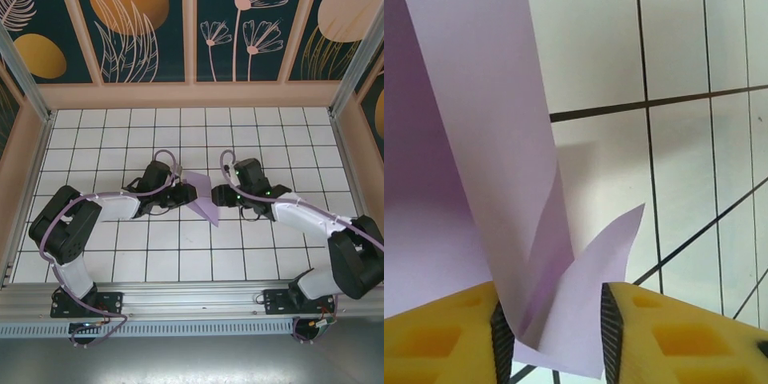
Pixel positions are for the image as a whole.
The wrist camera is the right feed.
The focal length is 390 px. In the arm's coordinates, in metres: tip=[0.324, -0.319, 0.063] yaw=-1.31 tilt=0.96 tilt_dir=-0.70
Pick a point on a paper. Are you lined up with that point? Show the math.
Paper: at (386, 115)
Spot straight below the gripper: (434, 263)
Error right in the image ~ -0.017 m
Error up in the image ~ 0.047 m
Image right, in the arm's axes = (cos(yaw), sin(yaw)) = (cos(-1.31), sin(-1.31)) = (0.258, -0.966)
Image up, in the arm's axes = (-sin(yaw), cos(yaw)) = (0.966, 0.258)
Move = error right * image right + error up * image up = -0.017 * (0.258, -0.966) + 0.047 * (0.966, 0.258) = (0.041, 0.029) m
Goal = tip + move = (0.324, -0.319) + (0.041, 0.029) = (0.365, -0.290) m
Length of the move = sqrt(0.041**2 + 0.029**2) = 0.050 m
Lined up (within 0.02 m)? 0.050 >= 0.02, so no
